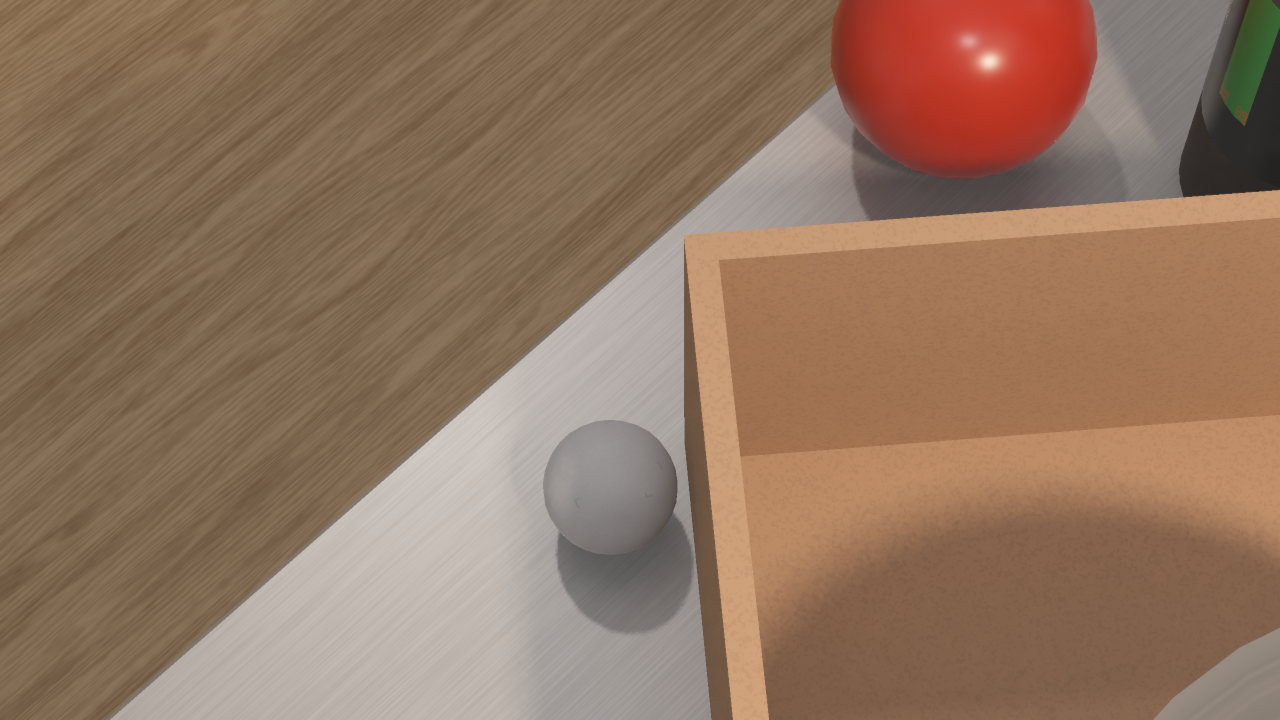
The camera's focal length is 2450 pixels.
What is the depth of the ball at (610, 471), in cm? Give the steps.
Physical span: about 3.9 cm
Opposite edges: (610, 420), (610, 554)
Span in pixels = 554 - 420 = 134 px
Depth = focal length * physical span / span in pixels = 2450 * 3.9 / 134 = 71.3 cm
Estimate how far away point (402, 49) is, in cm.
193.8
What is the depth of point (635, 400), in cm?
75.9
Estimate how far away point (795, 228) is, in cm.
64.7
